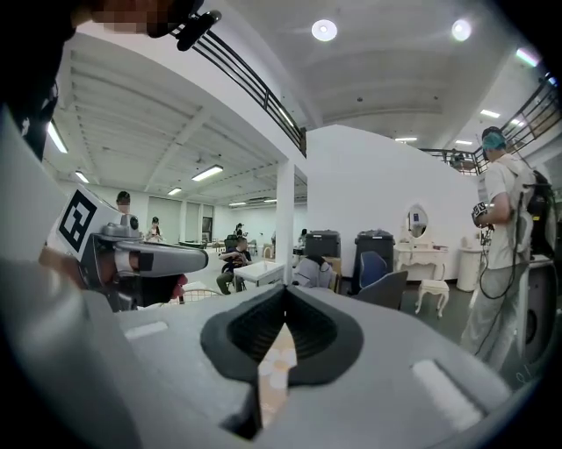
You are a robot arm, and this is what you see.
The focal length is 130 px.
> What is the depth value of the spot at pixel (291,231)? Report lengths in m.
Its depth is about 2.34 m.
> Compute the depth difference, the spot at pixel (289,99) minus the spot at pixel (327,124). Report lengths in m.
Looks like -1.24 m.
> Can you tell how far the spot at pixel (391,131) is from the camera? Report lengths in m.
4.84 m or so.
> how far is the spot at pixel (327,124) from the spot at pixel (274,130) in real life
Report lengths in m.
I'd say 5.36 m.
